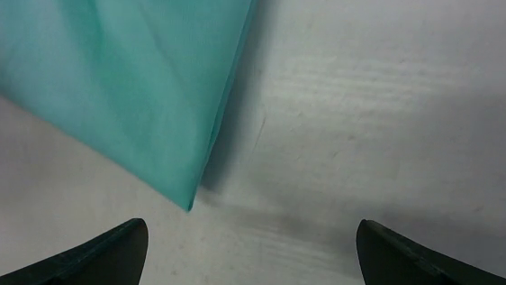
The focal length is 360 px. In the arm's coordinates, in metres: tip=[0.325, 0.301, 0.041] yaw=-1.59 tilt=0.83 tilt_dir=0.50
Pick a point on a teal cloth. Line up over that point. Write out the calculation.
Teal cloth: at (119, 51)
Where the gripper would land: (279, 204)
Error right in the image ≈ -0.101 m
Error up in the image ≈ 0.081 m
Image right, in the arm's axes = (cos(yaw), sin(yaw)) = (cos(-1.59), sin(-1.59)) = (-0.019, -1.000)
Image up, in the arm's axes = (-sin(yaw), cos(yaw)) = (1.000, -0.019)
Move = error right × image right + error up × image up = -0.101 × (-0.019, -1.000) + 0.081 × (1.000, -0.019) = (0.083, 0.099) m
New position = tip + move = (0.325, 0.301) + (0.083, 0.099) = (0.408, 0.400) m
Length of the move = √(0.083² + 0.099²) = 0.129 m
Already lined up (within 0.02 m)? 0.129 ≥ 0.02, so no
